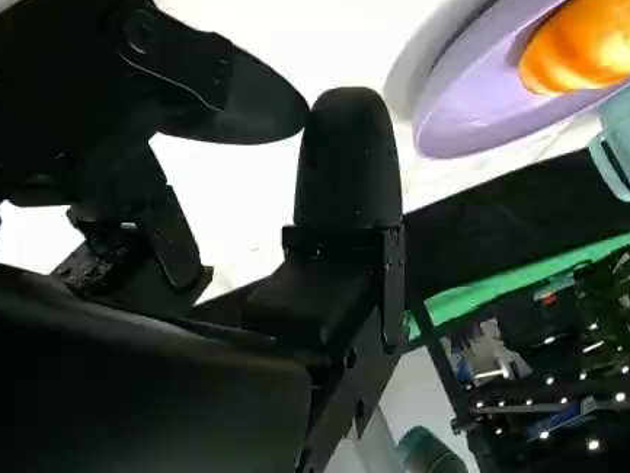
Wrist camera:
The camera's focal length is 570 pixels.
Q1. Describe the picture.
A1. A black robot gripper with its fingertips together is over a white surface, near a light purple plate holding a shiny orange item and a pale blue-green object, with a dark, cluttered room dotted with lights in the background.

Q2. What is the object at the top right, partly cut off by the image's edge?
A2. A lavender plate with an orange item

Q3. Give me the range from the camera to the plate at (492,115). Answer in millimeters. No need to be exact. Leave out the unit.
A3. 375

Q4. Tell me the distance from the viewpoint to the spot at pixel (589,230). Answer in millimeters. No need to be exact. Leave out the unit.
A4. 959

Q5. Which is the closer of the two, the spot at pixel (582,48) or the spot at pixel (457,118)?
A5. spot at pixel (582,48)

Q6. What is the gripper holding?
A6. Nothing

